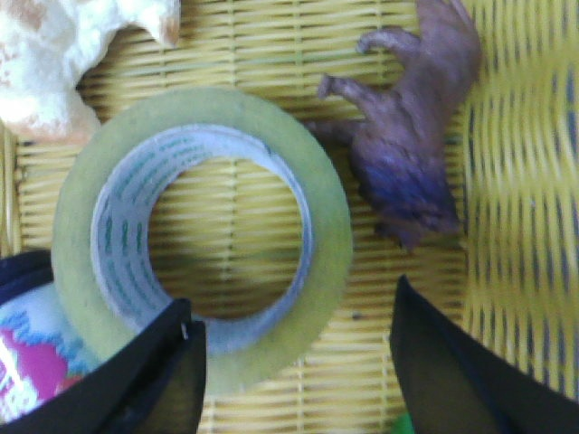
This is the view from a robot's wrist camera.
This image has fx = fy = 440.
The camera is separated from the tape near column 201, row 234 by 216 mm.
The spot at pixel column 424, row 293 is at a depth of 209 mm.
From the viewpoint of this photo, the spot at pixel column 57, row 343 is 174 mm away.
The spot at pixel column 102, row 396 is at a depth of 72 mm.
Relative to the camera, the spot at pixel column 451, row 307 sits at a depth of 208 mm.
